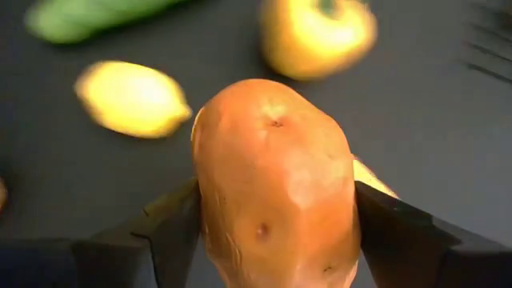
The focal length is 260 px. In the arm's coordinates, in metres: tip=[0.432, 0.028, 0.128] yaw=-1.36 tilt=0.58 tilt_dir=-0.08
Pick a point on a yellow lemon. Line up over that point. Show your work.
Yellow lemon: pixel (132, 97)
Spot straight below the gripper: (283, 189)
Gap right in the picture ≈ -0.085 m
Gap up in the picture ≈ 0.064 m
Picture right, in the arm's axes = (cos(yaw), sin(yaw)) = (cos(-1.36), sin(-1.36)) = (0.209, -0.978)
Picture up, in the arm's axes = (-sin(yaw), cos(yaw)) = (0.978, 0.209)
Move = gap right × picture right + gap up × picture up = -0.085 × (0.209, -0.978) + 0.064 × (0.978, 0.209) = (0.045, 0.097) m
New position = tip + move = (0.432, 0.028) + (0.045, 0.097) = (0.477, 0.125) m
Length of the move = √(0.045² + 0.097²) = 0.107 m
Lined up before moving (within 0.02 m)? 0.107 ≥ 0.02, so no
